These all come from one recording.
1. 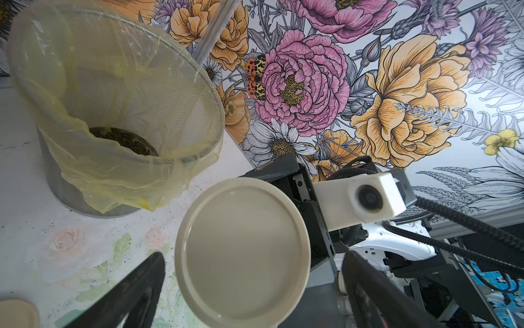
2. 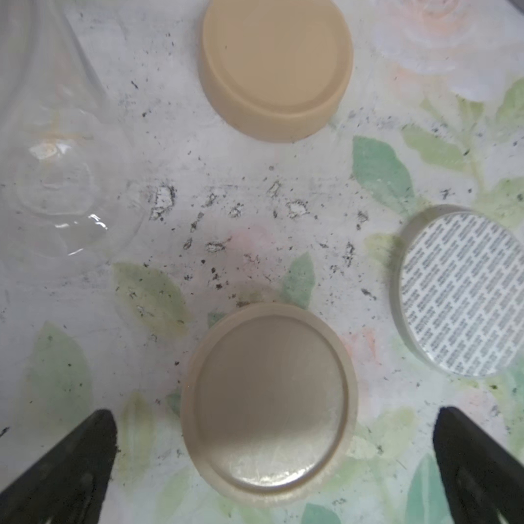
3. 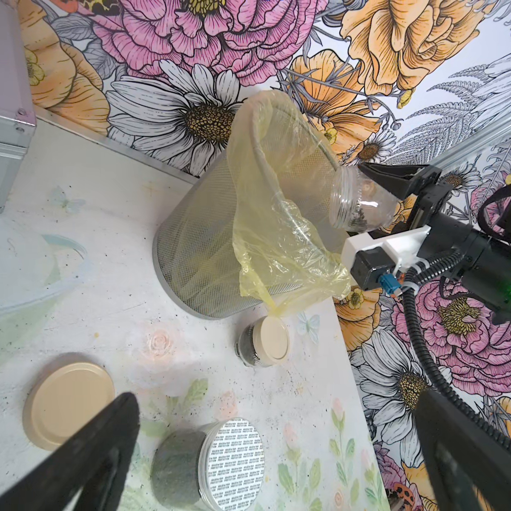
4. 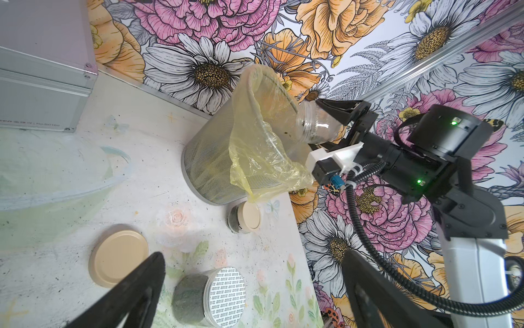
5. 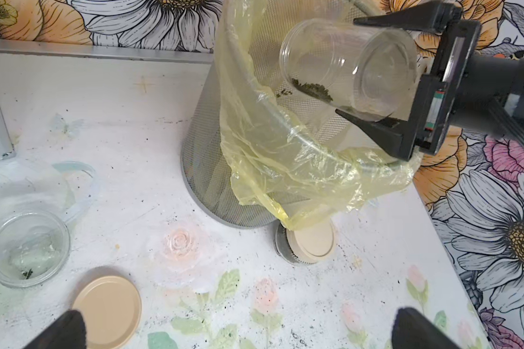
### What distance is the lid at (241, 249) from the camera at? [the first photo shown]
10.9 centimetres.

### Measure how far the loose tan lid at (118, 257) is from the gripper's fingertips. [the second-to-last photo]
32.5 centimetres.

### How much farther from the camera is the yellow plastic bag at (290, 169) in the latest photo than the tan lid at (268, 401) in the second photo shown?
13.5 centimetres.

